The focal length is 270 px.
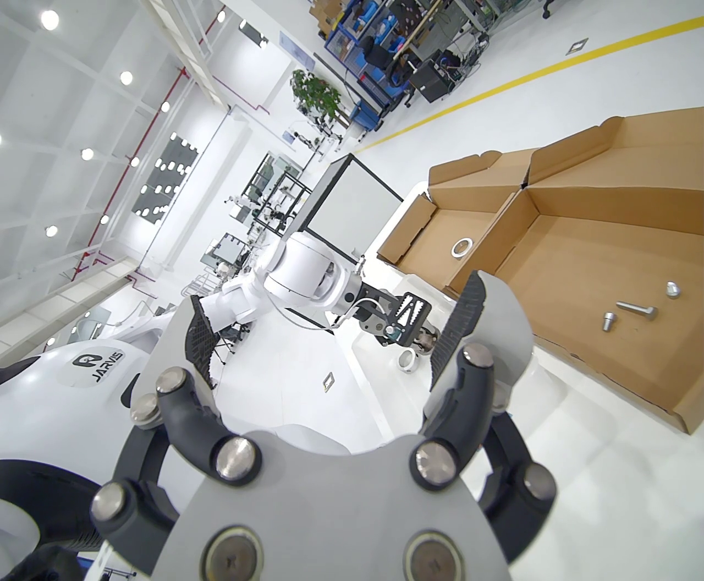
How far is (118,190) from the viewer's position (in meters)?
5.08

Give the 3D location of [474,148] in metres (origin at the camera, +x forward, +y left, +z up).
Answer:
(2.169, -1.165, 1.158)

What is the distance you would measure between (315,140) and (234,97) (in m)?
1.78

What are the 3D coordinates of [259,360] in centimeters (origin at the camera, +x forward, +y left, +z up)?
(387.5, 117.0, -112.0)

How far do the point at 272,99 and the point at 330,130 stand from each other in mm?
1288

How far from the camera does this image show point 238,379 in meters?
4.04

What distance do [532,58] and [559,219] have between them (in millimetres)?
2818

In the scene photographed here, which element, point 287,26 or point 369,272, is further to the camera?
point 287,26

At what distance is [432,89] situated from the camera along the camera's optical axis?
3477mm

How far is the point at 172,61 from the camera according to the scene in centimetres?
438.7

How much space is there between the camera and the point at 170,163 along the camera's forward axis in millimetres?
5219

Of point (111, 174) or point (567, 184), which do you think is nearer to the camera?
point (567, 184)

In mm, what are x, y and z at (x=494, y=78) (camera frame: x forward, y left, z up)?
(2463, -1574, 2065)

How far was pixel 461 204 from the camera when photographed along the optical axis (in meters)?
0.64

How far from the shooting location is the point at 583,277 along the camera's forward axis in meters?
0.34

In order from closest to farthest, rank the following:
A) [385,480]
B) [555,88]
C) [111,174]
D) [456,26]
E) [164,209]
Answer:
1. [385,480]
2. [555,88]
3. [456,26]
4. [111,174]
5. [164,209]

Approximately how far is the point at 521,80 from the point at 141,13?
471.0 cm

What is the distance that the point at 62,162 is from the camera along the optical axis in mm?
3510

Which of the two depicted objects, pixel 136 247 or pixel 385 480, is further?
pixel 136 247

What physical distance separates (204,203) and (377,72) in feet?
13.75

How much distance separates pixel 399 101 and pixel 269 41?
8.876 ft

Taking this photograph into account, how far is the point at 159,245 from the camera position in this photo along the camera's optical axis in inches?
224.44

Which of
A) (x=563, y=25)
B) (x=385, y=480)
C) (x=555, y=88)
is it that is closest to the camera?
(x=385, y=480)
